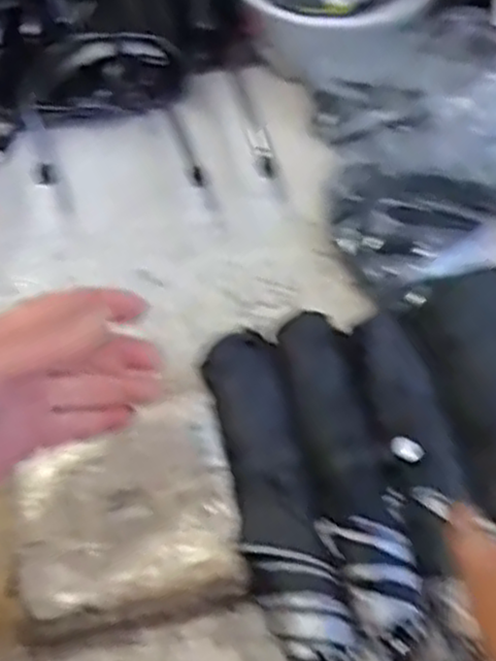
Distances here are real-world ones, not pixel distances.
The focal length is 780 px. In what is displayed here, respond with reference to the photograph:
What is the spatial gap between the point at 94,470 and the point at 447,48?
17.04 inches

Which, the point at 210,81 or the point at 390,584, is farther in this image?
the point at 210,81

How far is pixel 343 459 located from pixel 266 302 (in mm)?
161

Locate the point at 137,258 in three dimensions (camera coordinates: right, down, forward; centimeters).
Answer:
(-8.9, -5.9, 63.1)

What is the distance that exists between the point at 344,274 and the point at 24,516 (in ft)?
0.94

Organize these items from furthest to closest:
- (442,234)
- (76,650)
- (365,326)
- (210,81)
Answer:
(210,81)
(442,234)
(365,326)
(76,650)

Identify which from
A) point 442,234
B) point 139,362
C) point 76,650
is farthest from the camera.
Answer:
point 442,234

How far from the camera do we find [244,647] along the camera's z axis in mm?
483

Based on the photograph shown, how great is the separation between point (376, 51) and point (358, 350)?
281 mm

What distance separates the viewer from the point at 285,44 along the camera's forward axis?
0.69 meters

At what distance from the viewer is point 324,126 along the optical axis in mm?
667

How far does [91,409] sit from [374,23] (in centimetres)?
42.1

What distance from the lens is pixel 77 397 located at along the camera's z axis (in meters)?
0.42

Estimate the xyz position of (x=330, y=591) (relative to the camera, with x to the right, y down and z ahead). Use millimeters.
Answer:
(47, 148, 451)

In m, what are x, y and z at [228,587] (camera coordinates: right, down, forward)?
(-0.012, 0.153, 0.471)

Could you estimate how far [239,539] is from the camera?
46.4cm

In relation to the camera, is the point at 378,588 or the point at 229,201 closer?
the point at 378,588

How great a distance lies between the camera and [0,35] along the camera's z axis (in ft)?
2.21

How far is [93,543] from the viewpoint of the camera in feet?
1.52

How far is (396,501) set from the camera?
0.46 meters

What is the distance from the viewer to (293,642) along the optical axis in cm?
43.5

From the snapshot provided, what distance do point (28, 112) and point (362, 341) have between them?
0.37 metres
